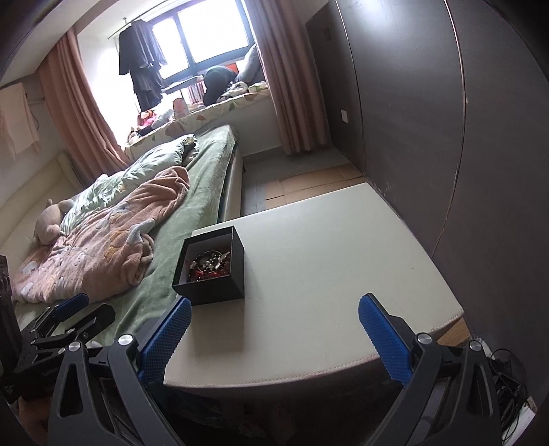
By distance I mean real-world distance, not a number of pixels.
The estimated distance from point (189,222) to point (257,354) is 42.9 cm.
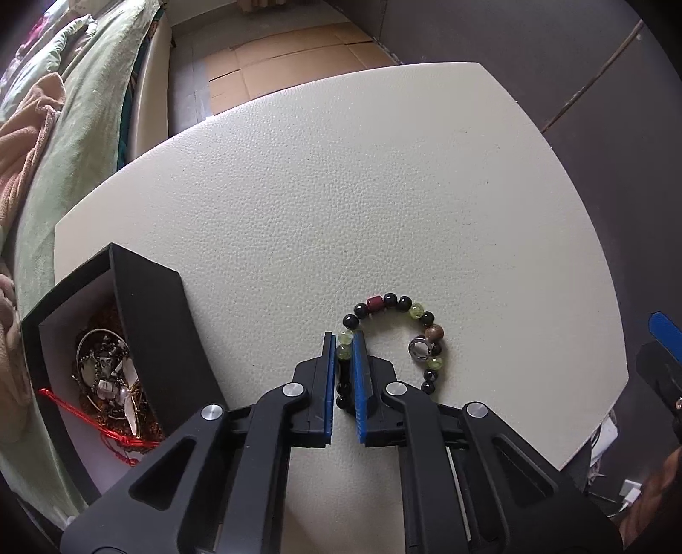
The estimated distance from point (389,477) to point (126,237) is 22.2 cm.
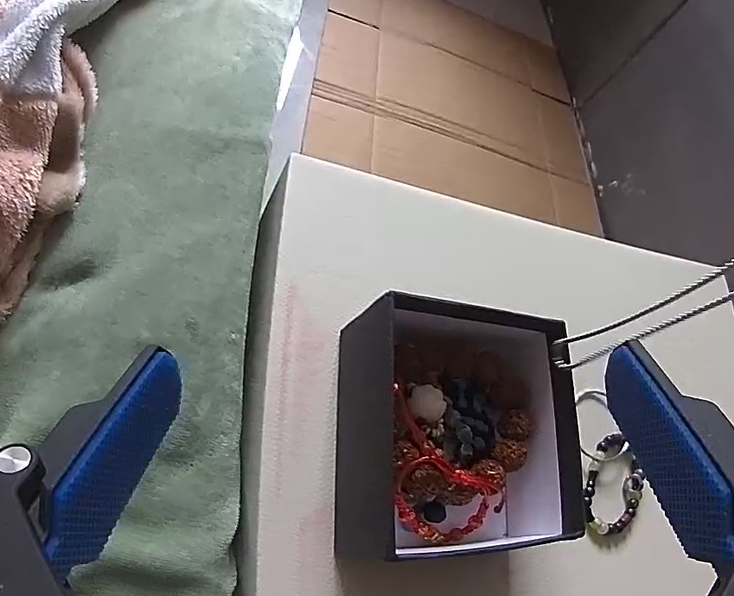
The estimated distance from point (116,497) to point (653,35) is 133.0 cm.
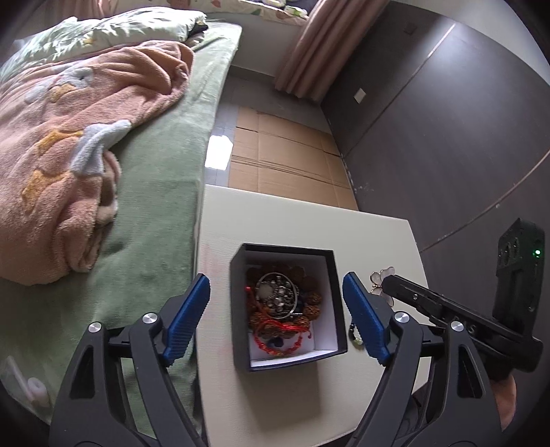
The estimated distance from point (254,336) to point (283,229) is 15.1 cm.
